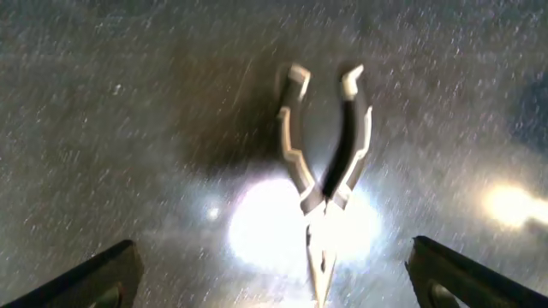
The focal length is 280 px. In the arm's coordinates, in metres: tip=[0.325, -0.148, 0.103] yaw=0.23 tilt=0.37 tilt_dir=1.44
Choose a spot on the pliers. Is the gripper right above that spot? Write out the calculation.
Pliers: at (322, 208)
Where the gripper would land: (258, 190)
Gap right in the picture ≈ 0.043 m
Gap up in the picture ≈ -0.012 m
Picture right, in the arm's axes = (cos(yaw), sin(yaw)) = (cos(0.23), sin(0.23)) = (0.974, 0.228)
Picture up, in the arm's axes = (-sin(yaw), cos(yaw)) = (-0.228, 0.974)
Move = gap right × picture right + gap up × picture up = 0.043 × (0.974, 0.228) + (-0.012) × (-0.228, 0.974) = (0.045, -0.002) m
Target = tip + move = (0.325, -0.148) + (0.045, -0.002) = (0.370, -0.150) m
Length of the move = √(0.045² + (-0.002)²) = 0.045 m
Lined up (within 0.02 m)? 0.045 ≥ 0.02, so no
